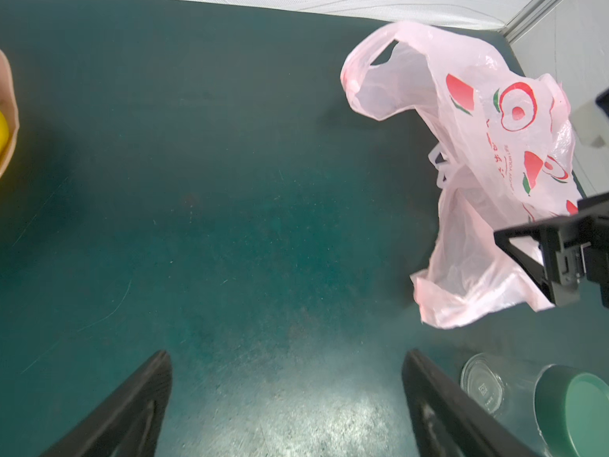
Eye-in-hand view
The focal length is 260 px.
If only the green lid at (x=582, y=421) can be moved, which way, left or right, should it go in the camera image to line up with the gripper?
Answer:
left
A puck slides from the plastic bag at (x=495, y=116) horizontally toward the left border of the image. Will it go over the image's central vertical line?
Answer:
yes
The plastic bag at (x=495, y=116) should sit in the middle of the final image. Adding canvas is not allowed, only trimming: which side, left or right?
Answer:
left
